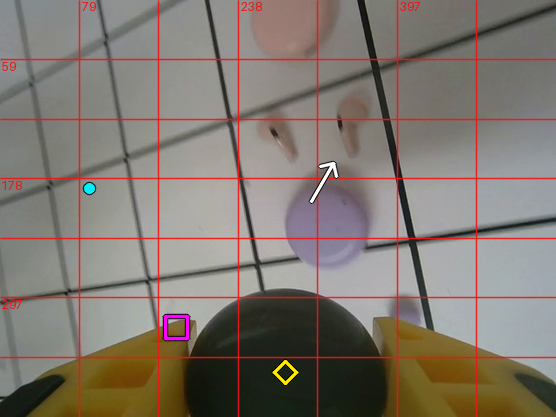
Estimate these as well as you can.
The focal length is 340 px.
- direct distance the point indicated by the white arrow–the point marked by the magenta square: 149 mm
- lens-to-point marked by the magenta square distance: 85 mm
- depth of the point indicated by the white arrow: 208 mm
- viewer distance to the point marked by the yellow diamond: 74 mm
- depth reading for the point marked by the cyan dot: 295 mm
